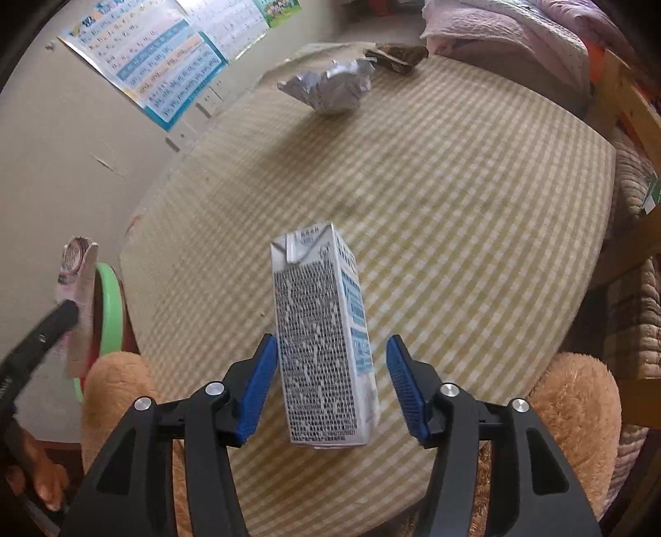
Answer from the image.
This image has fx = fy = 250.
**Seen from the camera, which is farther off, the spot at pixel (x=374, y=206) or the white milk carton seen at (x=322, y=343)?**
The spot at pixel (x=374, y=206).

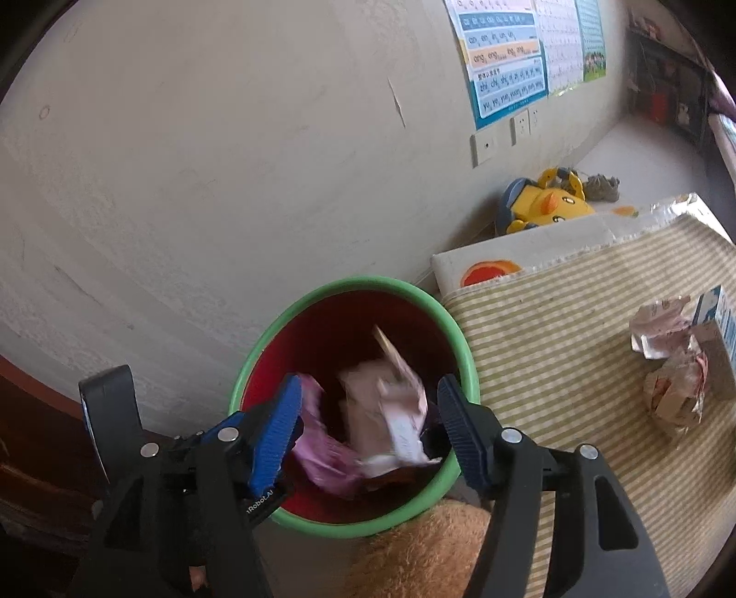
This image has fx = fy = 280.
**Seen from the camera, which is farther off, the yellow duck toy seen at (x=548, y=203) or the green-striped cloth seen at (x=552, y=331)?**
The yellow duck toy.

